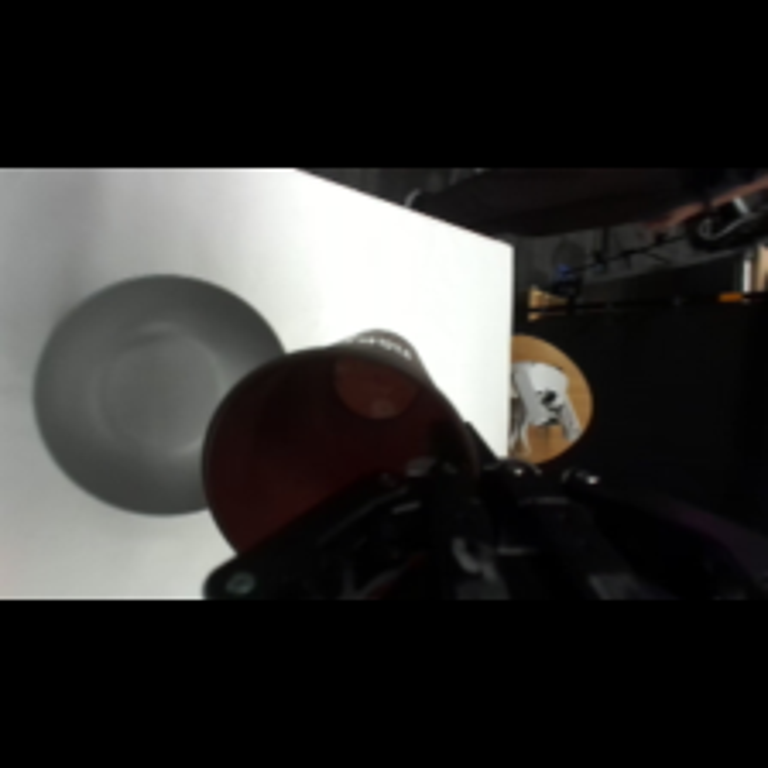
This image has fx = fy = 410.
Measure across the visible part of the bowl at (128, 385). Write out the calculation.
Actual size ≈ 16.2 cm
Edge pixels: (93, 491), (197, 278)
Size in the image = √((197 - 93)² + (491 - 278)²) = 237 px
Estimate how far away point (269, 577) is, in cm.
8.2
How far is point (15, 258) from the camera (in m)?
0.288
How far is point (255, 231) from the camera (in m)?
0.388
